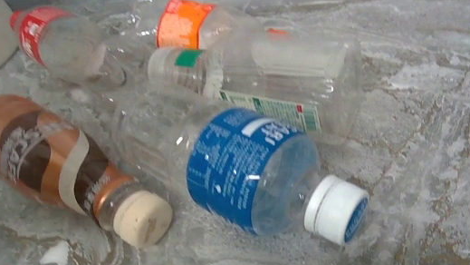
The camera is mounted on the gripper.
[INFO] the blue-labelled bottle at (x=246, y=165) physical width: 0.06 m
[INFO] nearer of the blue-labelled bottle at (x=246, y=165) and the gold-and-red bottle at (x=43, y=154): the blue-labelled bottle
